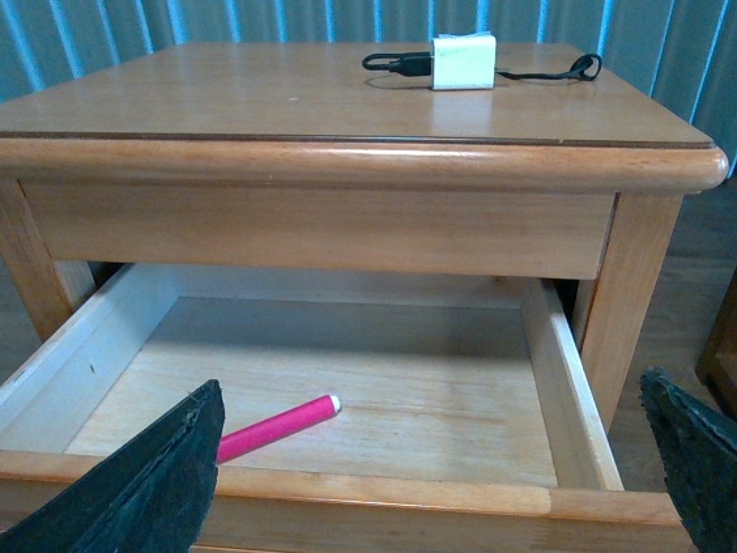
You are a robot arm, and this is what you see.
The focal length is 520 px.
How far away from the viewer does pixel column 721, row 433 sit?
Approximately 79 millimeters
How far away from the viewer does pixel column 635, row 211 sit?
Approximately 299 millimeters
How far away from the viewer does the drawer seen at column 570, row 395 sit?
Approximately 312 millimeters
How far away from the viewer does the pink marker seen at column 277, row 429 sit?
Approximately 368 millimeters
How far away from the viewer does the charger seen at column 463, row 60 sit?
Approximately 383 millimeters
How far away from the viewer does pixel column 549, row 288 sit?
Approximately 391 millimeters
